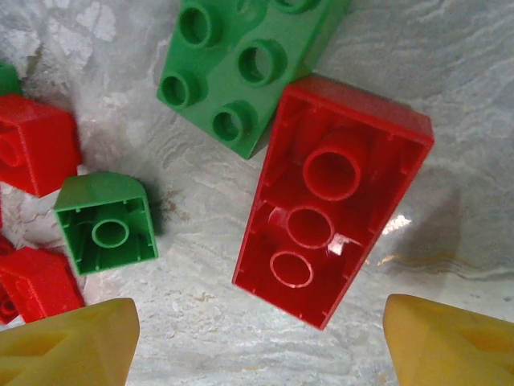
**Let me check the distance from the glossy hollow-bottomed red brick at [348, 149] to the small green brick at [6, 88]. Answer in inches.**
Best guess: 5.7 inches.

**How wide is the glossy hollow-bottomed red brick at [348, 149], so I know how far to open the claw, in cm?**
3.1 centimeters

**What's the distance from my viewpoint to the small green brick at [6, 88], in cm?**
Close to 13.1 centimeters.

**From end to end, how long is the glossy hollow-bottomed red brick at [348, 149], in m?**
around 0.066 meters

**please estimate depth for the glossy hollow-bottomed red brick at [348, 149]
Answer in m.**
Estimated at 0.068 meters.

